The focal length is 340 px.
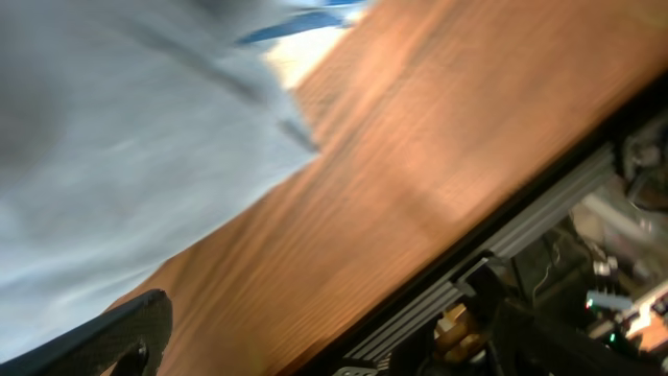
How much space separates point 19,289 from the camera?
0.565 feet

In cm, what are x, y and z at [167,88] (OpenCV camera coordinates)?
(-6.9, -4.1, 13.8)

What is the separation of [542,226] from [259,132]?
27.1 cm

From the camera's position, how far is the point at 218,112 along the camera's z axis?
152 millimetres

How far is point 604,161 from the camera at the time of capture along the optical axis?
282 mm

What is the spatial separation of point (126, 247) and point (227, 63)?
0.374ft

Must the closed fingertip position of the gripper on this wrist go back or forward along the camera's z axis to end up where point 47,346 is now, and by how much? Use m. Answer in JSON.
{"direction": "back", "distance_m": 0.033}

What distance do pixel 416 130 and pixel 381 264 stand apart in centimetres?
13.0

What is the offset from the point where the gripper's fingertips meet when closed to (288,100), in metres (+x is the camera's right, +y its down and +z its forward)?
(-0.021, -0.076, 0.066)

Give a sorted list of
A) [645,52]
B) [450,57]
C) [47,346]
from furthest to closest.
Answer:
1. [645,52]
2. [450,57]
3. [47,346]

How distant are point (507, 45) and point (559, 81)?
0.064 meters

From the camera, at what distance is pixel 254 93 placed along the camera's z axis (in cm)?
15.3

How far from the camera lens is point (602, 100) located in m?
0.253

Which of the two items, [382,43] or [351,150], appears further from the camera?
[351,150]

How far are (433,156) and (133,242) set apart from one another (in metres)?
0.185

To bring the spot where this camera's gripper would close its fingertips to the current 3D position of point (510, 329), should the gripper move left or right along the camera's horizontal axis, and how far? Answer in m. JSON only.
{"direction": "right", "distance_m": 0.046}

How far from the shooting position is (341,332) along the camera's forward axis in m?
0.344

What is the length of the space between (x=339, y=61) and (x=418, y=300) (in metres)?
0.248

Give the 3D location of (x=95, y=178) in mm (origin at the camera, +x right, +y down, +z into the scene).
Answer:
(-108, -5, 151)

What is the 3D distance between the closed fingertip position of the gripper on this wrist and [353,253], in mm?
168

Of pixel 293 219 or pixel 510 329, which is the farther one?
pixel 293 219

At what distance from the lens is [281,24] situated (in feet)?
0.449

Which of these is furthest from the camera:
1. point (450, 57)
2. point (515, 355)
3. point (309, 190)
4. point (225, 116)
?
point (309, 190)

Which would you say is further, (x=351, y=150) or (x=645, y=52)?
(x=645, y=52)

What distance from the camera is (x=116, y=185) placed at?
157 mm

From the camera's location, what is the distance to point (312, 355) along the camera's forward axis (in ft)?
1.159

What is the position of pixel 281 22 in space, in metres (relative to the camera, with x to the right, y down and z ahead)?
(-0.022, -0.067, 0.136)
